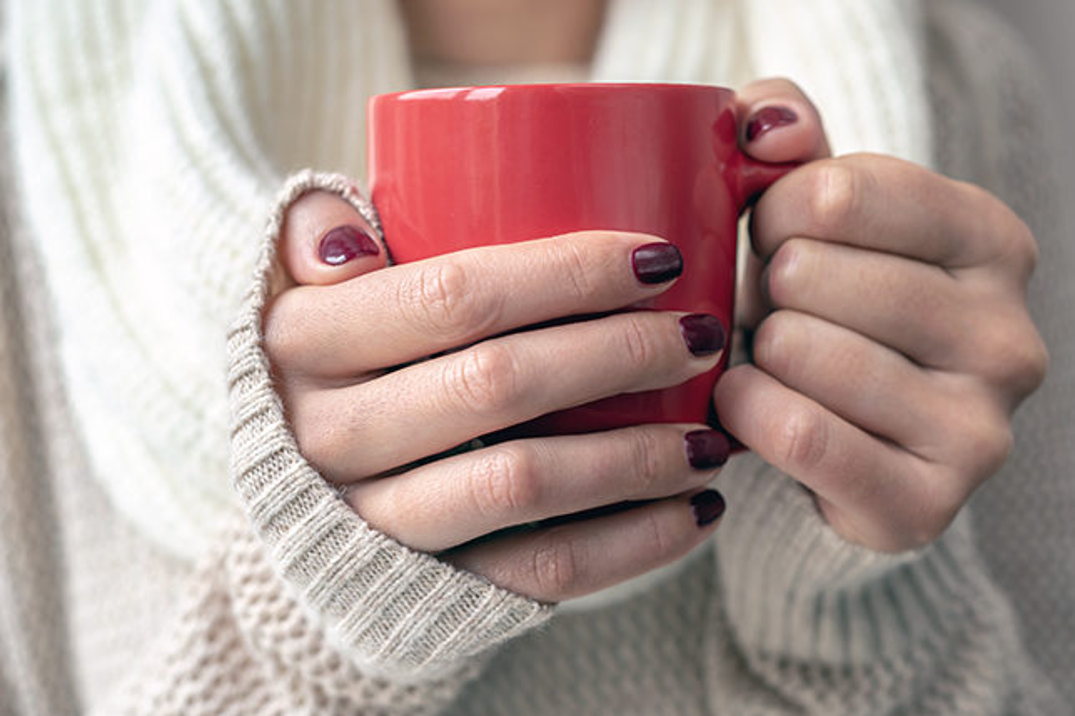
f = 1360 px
> Set the gripper width for the red ceramic mug: how wide is it?
1) 46 mm
2) 25 mm
3) 148 mm
4) 82 mm
4)
> From this vantage point, how far off is the red ceramic mug?
1) 307 mm
2) 586 mm
1)
